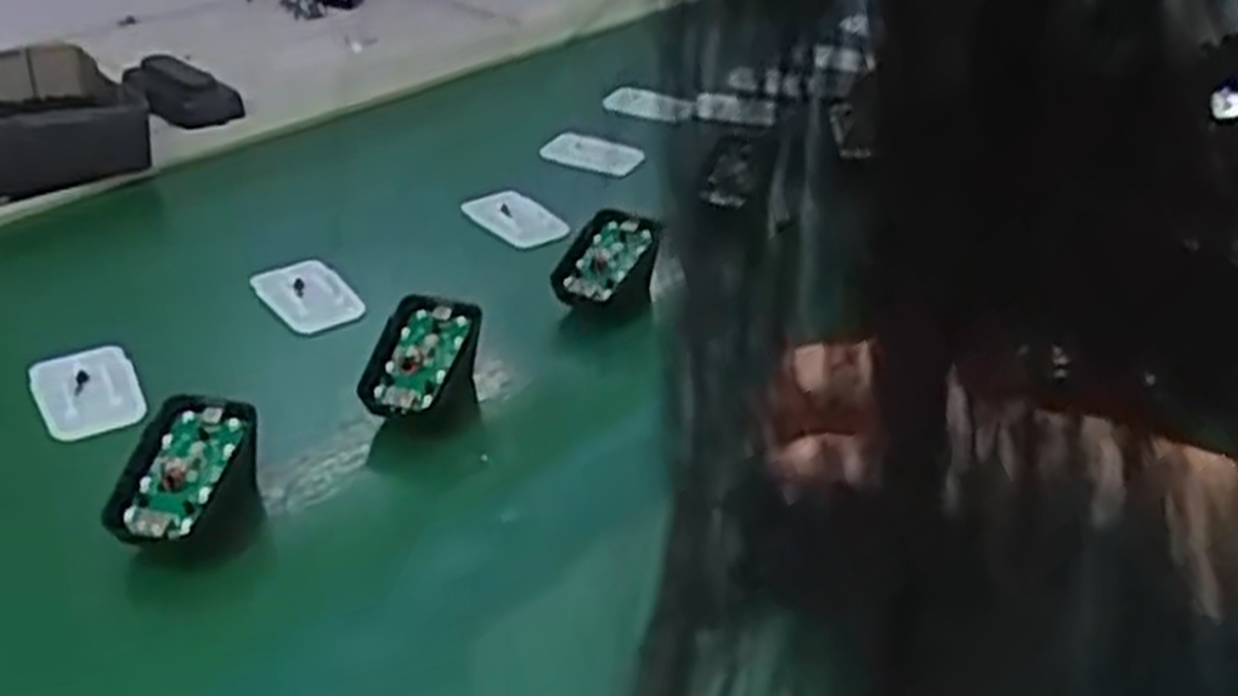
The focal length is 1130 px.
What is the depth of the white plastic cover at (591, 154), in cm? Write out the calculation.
Endpoints: (545, 143), (640, 165)
Physical size ≈ 7.2 cm
Size in the image = √((640 − 545)² + (165 − 143)²) = 98 px
Depth = focal length × physical size / size in the image = 1130 × 7.2 / 98 = 83.0 cm
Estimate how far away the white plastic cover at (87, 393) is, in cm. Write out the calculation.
Endpoints: (37, 407), (138, 379)
Physical size ≈ 5.2 cm
Size in the image = √((138 − 37)² + (407 − 379)²) = 105 px
Depth = focal length × physical size / size in the image = 1130 × 5.2 / 105 = 56.0 cm
